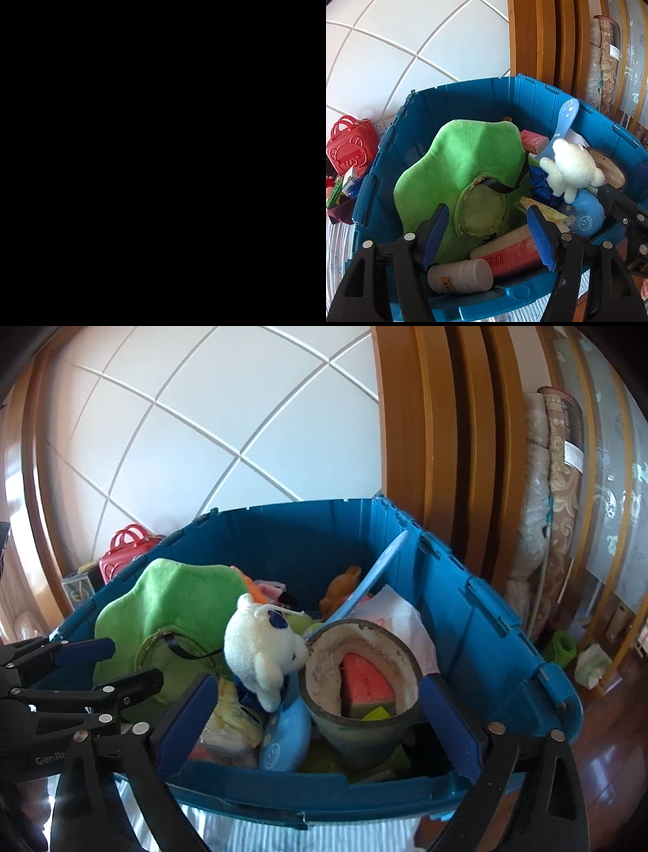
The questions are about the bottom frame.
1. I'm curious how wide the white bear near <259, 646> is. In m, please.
0.049 m
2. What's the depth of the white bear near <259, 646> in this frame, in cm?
12.9 cm
